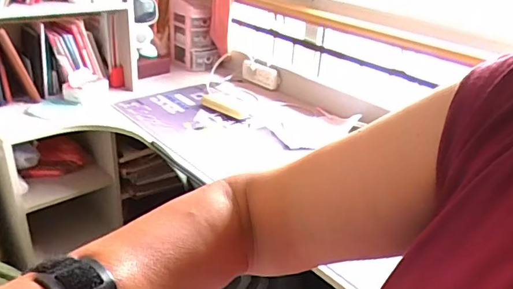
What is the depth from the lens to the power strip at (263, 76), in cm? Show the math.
Opposite edges: (242, 66), (279, 83)
Physical size across the line of sight ≈ 16.6 cm
Size in the image = √((279 - 242)² + (83 - 66)²) = 41 px
Focal length ≈ 440 px
Distance = focal length × physical size / size in the image = 440 × 16.6 / 41 = 178.1 cm
